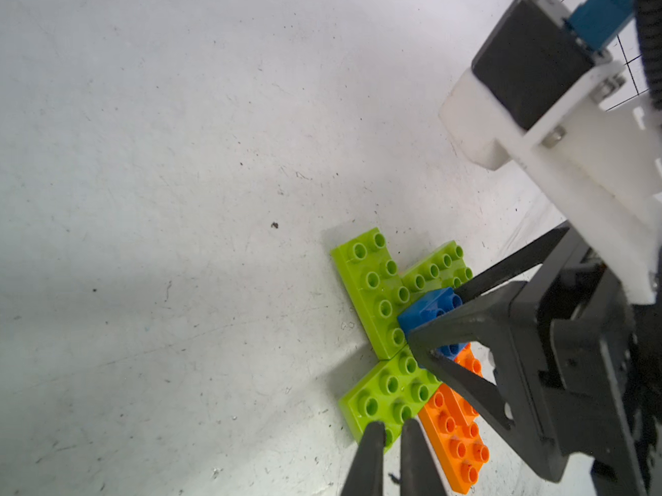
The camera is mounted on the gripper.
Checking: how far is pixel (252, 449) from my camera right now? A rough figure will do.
15cm
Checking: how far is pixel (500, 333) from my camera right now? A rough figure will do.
11cm
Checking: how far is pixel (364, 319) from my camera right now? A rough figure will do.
18cm
